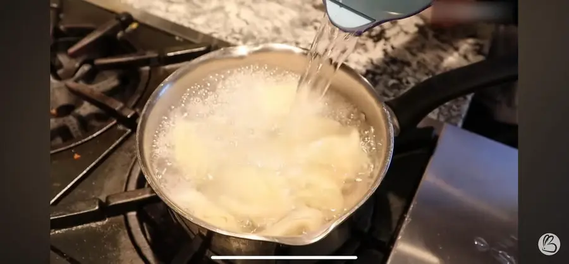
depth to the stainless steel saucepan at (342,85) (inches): 28
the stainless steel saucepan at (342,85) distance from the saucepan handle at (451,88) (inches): 3
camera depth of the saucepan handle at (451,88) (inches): 27
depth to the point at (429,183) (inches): 28
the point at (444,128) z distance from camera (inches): 29
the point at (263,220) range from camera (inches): 25
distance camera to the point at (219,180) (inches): 26
